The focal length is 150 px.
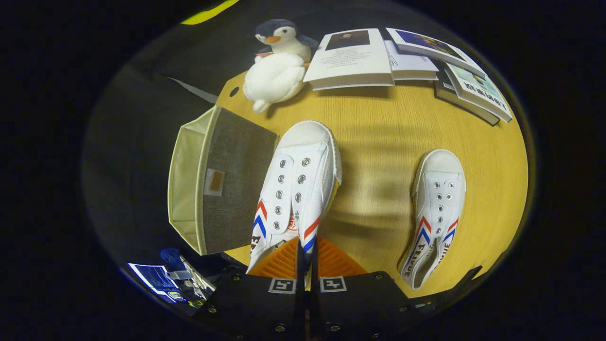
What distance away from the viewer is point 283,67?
0.810 ft

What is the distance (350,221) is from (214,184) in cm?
22.9

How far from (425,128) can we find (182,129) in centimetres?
51.7

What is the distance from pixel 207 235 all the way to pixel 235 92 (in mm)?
614

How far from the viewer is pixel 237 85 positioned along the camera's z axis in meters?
0.511

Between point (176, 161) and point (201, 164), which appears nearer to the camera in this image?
point (201, 164)

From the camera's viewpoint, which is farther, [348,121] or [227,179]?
[348,121]

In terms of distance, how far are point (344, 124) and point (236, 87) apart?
0.540m

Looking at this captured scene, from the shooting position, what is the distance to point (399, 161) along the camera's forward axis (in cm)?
22.6

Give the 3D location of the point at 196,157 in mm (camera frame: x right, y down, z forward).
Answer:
(-282, -56, 319)

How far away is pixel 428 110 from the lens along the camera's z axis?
0.659ft

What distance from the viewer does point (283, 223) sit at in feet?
0.460

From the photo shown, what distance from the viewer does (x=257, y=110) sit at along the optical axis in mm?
320

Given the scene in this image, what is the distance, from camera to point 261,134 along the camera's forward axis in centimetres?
29.1

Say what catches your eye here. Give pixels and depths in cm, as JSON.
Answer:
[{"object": "white canvas shoe", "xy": [295, 185], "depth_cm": 13.8}, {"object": "plush penguin", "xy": [276, 66], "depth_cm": 24.6}, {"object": "open storage box", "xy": [222, 183], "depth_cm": 21.4}, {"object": "wooden table", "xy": [378, 142], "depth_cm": 24.6}]

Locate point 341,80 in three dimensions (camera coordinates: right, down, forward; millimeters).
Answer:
(60, -194, 219)

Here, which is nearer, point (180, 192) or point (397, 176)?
point (397, 176)

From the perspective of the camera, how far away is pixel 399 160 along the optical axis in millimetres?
225
